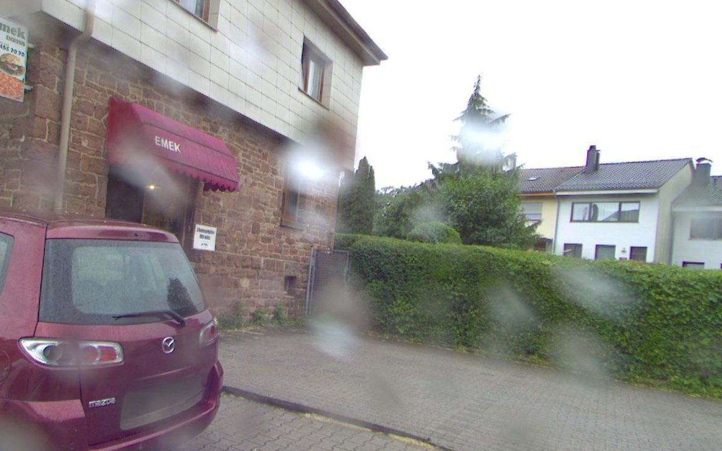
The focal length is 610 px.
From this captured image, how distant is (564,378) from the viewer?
10.7 meters

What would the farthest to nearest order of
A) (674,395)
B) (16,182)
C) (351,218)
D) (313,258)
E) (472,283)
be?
(351,218)
(313,258)
(472,283)
(674,395)
(16,182)

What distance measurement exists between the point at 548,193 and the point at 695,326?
1273 inches

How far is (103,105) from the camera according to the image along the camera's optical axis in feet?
26.6

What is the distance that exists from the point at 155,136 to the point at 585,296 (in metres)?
8.27

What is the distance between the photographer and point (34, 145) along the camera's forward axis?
7.07 metres

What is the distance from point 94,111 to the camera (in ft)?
26.1

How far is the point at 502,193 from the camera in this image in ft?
63.7

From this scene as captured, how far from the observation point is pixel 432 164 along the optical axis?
2904 centimetres

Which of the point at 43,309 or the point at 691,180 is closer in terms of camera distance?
the point at 43,309

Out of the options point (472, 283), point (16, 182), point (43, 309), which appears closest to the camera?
point (43, 309)

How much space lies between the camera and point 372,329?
519 inches

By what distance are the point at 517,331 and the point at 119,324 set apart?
10.3 meters

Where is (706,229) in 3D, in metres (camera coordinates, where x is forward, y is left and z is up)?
(40.94, -21.18, -0.39)

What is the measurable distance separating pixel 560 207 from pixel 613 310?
106 feet

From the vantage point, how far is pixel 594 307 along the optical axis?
11853mm

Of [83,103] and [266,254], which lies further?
[266,254]

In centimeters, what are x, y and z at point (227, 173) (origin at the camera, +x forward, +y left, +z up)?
(973, 218, 81)

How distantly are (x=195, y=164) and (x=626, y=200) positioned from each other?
121 feet

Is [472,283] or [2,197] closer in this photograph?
[2,197]

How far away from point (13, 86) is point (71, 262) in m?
5.18

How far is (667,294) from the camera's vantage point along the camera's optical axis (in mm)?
11539

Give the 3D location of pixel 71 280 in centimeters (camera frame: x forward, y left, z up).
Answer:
(281, 142, -26)
